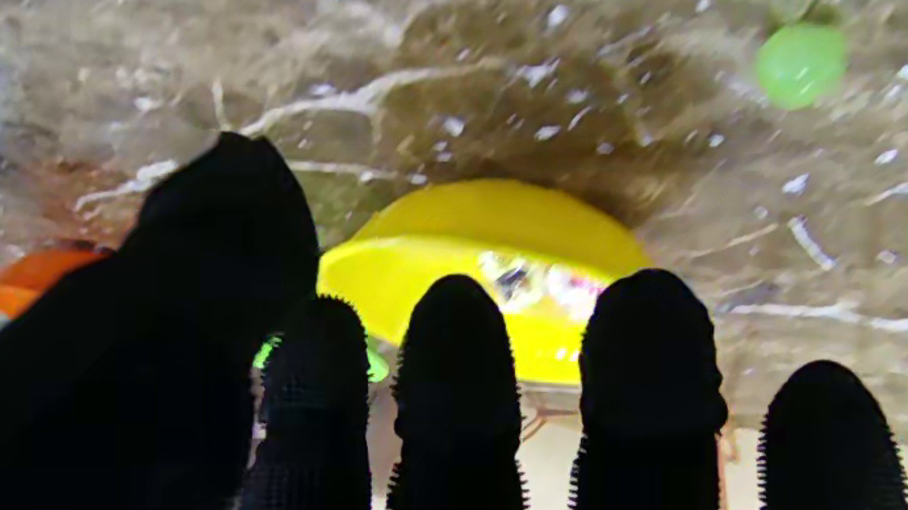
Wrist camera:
Estimate the green candy seen at (804, 53)'s real width, not how big it looks in the image. (Unit: cm) Just the number.
2.0
which one is more distant the yellow dish seen at (506, 234) or the green candy seen at (804, 53)
yellow dish
what's the real distance the yellow dish seen at (506, 234) to the green candy seen at (804, 53)
(Unit: cm) Just the number.
9.6
